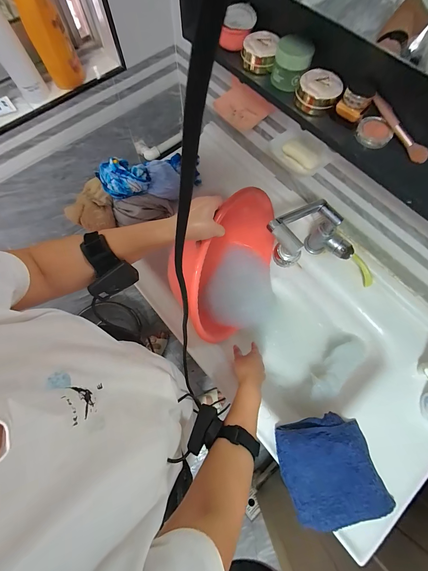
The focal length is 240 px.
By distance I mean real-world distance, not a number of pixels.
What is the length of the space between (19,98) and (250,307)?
0.837 metres

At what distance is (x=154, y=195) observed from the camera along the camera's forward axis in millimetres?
616

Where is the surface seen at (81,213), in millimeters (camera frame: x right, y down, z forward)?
(-345, -186, 632)

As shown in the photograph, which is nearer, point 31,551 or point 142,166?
point 31,551

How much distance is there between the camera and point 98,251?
35.1 centimetres

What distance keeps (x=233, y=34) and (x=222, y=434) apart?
702mm

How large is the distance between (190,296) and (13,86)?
730 mm

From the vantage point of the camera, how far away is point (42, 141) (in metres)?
0.657

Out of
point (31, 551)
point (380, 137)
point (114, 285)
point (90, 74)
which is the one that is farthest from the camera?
point (90, 74)

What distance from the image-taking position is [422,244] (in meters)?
0.498

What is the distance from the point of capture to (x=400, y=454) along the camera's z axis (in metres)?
0.529

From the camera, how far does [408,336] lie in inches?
23.82

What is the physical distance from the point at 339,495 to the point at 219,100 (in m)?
0.918

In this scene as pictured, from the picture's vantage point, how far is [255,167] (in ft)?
2.390

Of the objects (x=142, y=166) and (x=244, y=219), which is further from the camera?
(x=244, y=219)

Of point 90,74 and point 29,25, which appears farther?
point 90,74

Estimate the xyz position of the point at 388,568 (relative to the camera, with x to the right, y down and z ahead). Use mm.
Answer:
(348, 563, 485)

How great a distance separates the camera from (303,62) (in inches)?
16.17

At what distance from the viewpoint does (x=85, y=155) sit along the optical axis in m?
0.776

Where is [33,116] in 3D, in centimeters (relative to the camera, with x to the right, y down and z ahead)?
(-45.3, -42.3, 61.3)

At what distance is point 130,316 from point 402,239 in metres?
1.211

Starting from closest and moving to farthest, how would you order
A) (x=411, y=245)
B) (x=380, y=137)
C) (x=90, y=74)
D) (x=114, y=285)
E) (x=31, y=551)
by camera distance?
(x=31, y=551), (x=114, y=285), (x=380, y=137), (x=411, y=245), (x=90, y=74)

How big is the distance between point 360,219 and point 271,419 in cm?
51.5
